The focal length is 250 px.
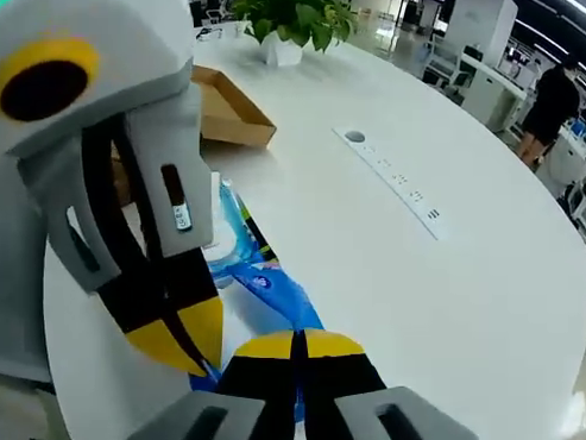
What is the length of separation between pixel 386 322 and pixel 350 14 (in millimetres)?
798

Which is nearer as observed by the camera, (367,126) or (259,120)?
(259,120)

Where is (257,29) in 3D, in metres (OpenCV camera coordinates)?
(-0.098, -0.504, 0.517)

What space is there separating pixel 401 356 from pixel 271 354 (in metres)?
0.211

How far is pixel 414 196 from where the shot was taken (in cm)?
37.1

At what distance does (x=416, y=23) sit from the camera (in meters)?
3.848

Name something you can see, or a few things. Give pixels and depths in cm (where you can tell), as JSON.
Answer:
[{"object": "power strip", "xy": [394, 177], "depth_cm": 39.4}, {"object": "blue packet", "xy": [272, 291], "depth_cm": 14.6}, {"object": "potted green plant", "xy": [296, 13], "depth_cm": 49.5}, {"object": "open brown shoe box", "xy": [230, 113]}, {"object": "white table", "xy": [453, 308], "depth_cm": 25.6}]

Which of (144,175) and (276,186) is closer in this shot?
(144,175)

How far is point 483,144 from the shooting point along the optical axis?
541 millimetres

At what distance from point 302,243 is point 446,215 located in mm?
244

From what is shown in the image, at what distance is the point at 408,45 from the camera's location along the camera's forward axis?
3823 millimetres

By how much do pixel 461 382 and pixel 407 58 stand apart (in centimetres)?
507.3

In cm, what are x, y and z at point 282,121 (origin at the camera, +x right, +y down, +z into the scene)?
(-2.2, -19.4, 46.9)

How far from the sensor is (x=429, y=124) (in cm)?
54.7

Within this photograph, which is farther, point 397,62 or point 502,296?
point 397,62

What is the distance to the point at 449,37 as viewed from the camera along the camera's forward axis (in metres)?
3.272

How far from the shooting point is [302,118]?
1.588 feet

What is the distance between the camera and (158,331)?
3.33 inches
